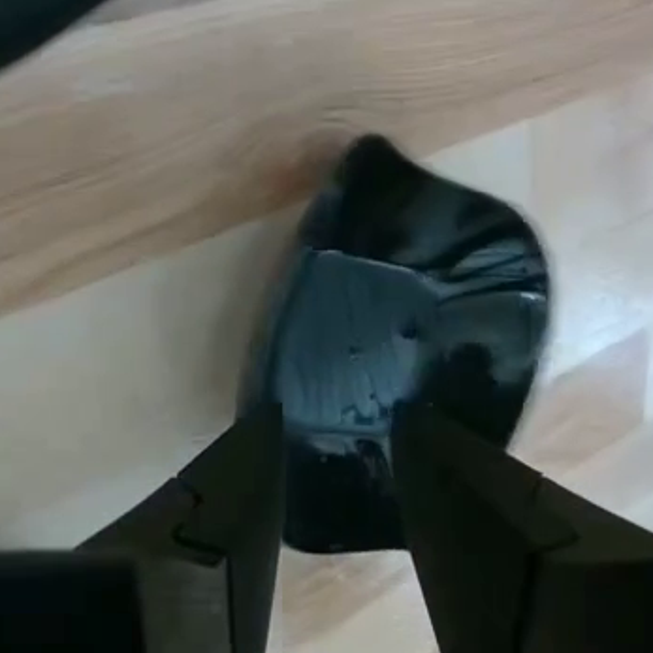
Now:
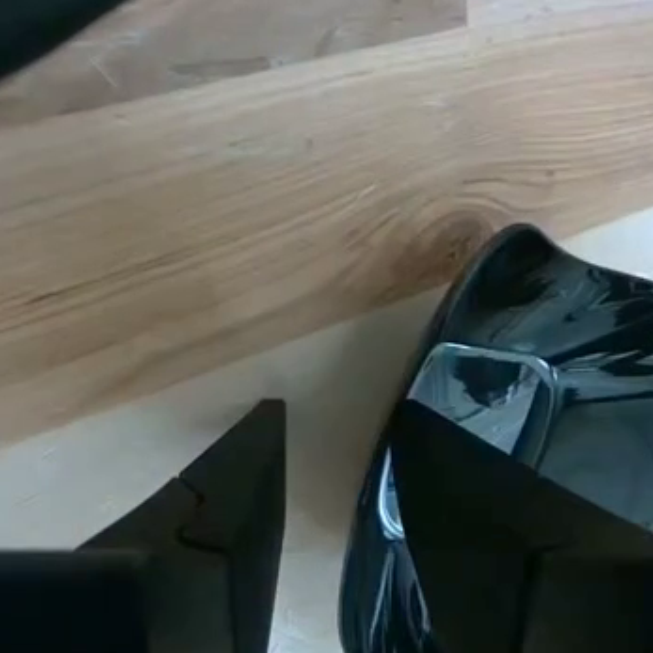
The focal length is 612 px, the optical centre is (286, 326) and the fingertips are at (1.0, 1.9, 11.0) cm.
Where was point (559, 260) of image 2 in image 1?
[412, 175]
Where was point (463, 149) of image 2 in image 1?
[316, 81]
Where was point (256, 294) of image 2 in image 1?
[149, 206]
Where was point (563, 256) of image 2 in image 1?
[416, 172]
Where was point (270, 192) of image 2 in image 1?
[147, 121]
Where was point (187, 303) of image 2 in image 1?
[89, 215]
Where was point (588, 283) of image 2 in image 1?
[434, 190]
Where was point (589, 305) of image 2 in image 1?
[440, 216]
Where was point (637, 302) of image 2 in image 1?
[478, 206]
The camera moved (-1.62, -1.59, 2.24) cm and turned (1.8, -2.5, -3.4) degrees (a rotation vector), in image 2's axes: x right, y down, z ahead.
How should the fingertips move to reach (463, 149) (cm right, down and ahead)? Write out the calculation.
Same point in image 1: (316, 81)
Lens distortion: small
Without the rotation = (316, 81) rotated by (-1.8, 2.5, 3.4) degrees = (356, 105)
Shift in x = 356 - 463 = -107 px
Pixels from centre = 356 - 286 = 70 px
Depth = (focal length * move right - pixels from centre * move ahead) / shift = (612 * (-1.62) - 70 * 2.24) / (-107) = (-991.44 - 156.8) / (-107) = -1148.24 / (-107) = 10.7 cm
Right of the camera = (x - centre x) * depth / focal length = (463 - 286) * 10.7 / 612 = 3.1 cm
Down from the camera = (y - centre y) * depth / focal length = (149 - 326) * 10.7 / 612 = -3.1 cm
Offset = (right, down, depth) - fingertips = (3.1, -3.1, 10.7) - (1.0, 1.9, 11.0) = (2.1, -5.0, -0.3) cm
Would closing now pinch that exact spot? no
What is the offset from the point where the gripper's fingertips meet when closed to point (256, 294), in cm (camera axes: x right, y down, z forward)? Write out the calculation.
Same point in image 1: (149, 206)
Lens distortion: small
Without the rotation = (149, 206) rotated by (-1.8, 2.5, 3.4) degrees = (184, 220)
Shift in y = 220 - 294 = -74 px
Pixels from centre = 220 - 326 = -106 px
Depth = (focal length * move down - pixels from centre * move ahead) / shift = (612 * (-1.59) - (-106) * 2.24) / (-74) = (-973.08 - (-237.44)) / (-74) = -735.64 / (-74) = 9.9 cm
Right of the camera = (x - centre x) * depth / focal length = (256 - 286) * 9.9 / 612 = -0.5 cm
Down from the camera = (y - centre y) * depth / focal length = (294 - 326) * 9.9 / 612 = -0.5 cm
Offset = (right, down, depth) - fingertips = (-0.5, -0.5, 9.9) - (1.0, 1.9, 11.0) = (-1.5, -2.4, -1.1) cm
Would closing now pinch that exact spot? no
